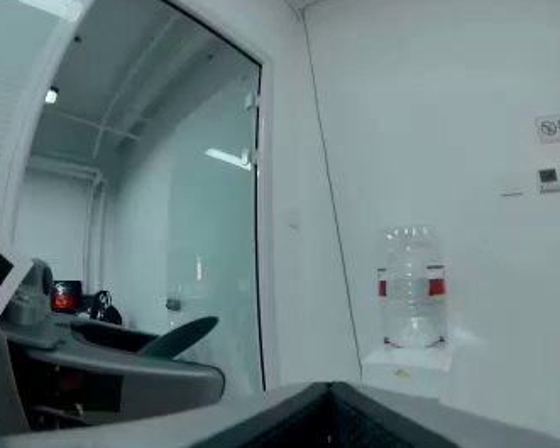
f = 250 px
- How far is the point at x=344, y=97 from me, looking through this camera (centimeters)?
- The range from the camera to the point at x=344, y=97 is 139.6 centimeters.
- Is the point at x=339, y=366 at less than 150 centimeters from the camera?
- yes
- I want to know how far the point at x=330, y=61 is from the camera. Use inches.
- The point at x=330, y=61 lies at roughly 59.7 inches from the camera.
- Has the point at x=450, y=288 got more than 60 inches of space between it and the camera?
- no
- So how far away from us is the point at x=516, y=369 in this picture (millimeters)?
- The range from the camera to the point at x=516, y=369 is 633 millimeters.
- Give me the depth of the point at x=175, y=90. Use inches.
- The point at x=175, y=90 sits 99.0 inches from the camera.
